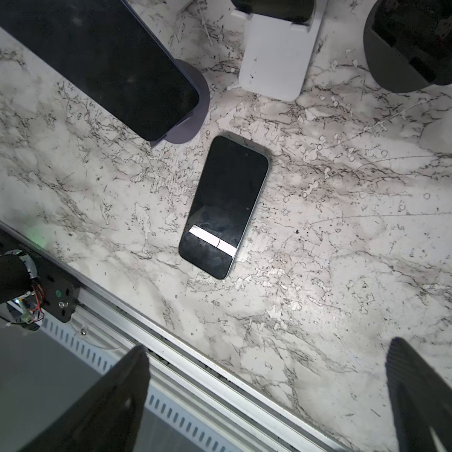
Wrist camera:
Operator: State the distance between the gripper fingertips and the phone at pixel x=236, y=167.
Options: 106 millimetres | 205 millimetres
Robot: 205 millimetres
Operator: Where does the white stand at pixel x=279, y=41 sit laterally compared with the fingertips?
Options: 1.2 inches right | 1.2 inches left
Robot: 1.2 inches right
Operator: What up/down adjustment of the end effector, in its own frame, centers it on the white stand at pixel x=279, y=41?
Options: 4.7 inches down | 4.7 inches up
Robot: 4.7 inches up
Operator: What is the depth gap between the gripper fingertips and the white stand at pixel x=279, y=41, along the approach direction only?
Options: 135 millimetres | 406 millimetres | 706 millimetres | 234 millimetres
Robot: 234 millimetres
